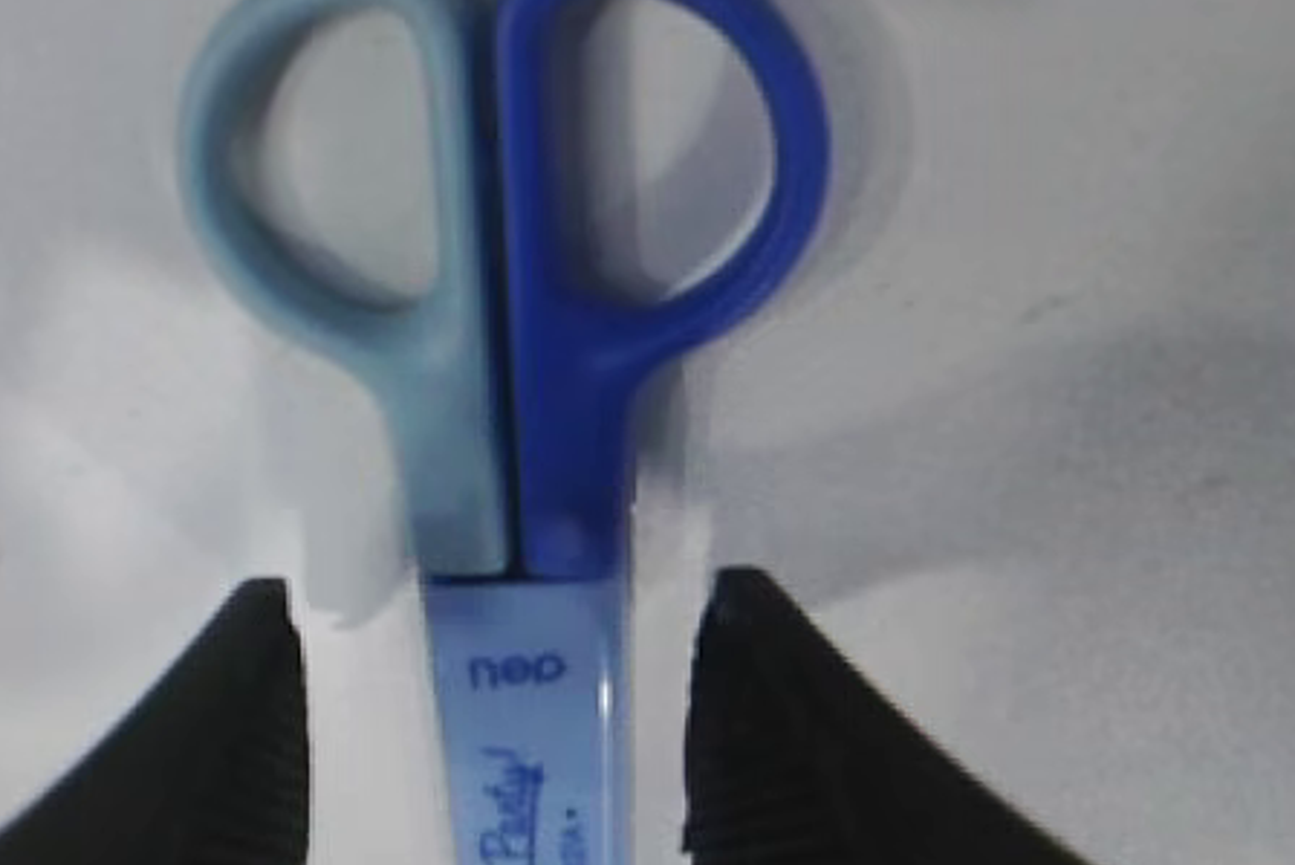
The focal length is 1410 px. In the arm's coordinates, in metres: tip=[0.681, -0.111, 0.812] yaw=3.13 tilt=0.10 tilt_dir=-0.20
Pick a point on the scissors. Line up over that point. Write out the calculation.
Scissors: pixel (513, 342)
Spot straight below the gripper: (491, 589)
Gap right in the image ≈ 0.002 m
Gap up in the image ≈ 0.022 m
Image right, in the arm's axes = (cos(yaw), sin(yaw)) = (cos(3.13), sin(3.13)) = (-1.000, 0.012)
Image up, in the arm's axes = (-sin(yaw), cos(yaw)) = (-0.012, -1.000)
Move = gap right × image right + gap up × image up = 0.002 × (-1.000, 0.012) + 0.022 × (-0.012, -1.000) = (-0.002, -0.022) m
Goal = tip + move = (0.681, -0.111) + (-0.002, -0.022) = (0.679, -0.133) m
Distance to move = √((-0.002)² + (-0.022)²) = 0.022 m
Lined up before the move (within 0.02 m)? 0.022 ≥ 0.02, so no
